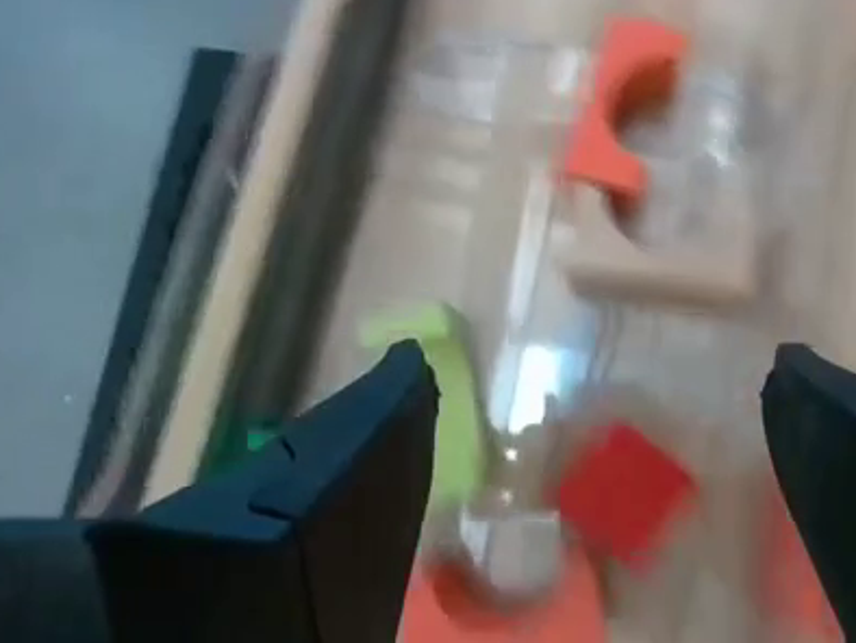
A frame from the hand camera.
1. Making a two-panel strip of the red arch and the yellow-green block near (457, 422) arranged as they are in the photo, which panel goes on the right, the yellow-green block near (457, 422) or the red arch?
The red arch
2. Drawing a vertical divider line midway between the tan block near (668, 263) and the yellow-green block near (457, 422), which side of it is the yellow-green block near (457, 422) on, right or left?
Left
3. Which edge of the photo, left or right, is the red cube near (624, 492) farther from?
Left
